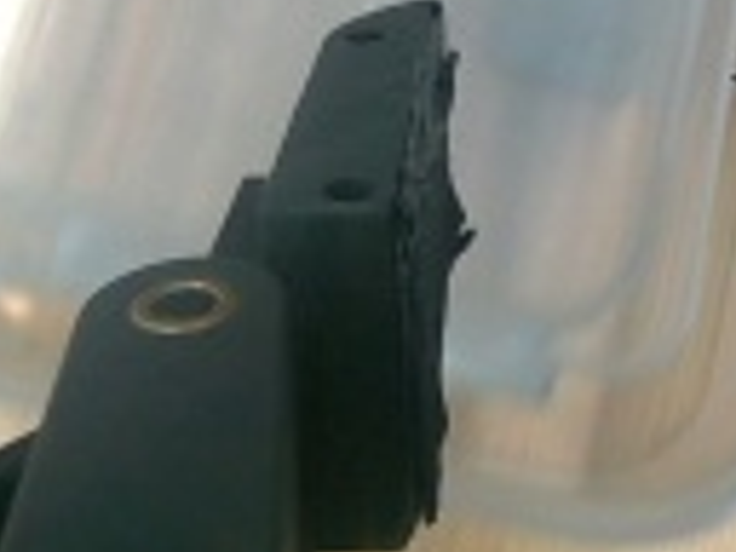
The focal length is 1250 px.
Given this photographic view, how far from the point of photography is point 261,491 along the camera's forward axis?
6.2 centimetres

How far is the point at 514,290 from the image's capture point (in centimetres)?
26.2

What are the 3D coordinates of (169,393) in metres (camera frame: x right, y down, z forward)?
(-0.010, 0.006, 0.069)

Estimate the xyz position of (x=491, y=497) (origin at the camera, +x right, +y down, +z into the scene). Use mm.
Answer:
(27, 46, 270)

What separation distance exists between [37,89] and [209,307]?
0.607ft

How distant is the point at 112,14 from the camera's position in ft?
0.836

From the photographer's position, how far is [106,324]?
7.6 centimetres

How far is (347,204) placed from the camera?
0.266 feet

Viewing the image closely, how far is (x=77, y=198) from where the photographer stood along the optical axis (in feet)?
0.808

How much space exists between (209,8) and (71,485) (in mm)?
204

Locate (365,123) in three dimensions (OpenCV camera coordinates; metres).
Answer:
(0.000, -0.011, 0.091)

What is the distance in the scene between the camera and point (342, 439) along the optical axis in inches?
3.31

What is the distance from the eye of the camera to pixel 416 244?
0.283 ft

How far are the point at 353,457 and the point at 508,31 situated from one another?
0.615 feet

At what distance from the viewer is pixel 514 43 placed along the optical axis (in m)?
0.258
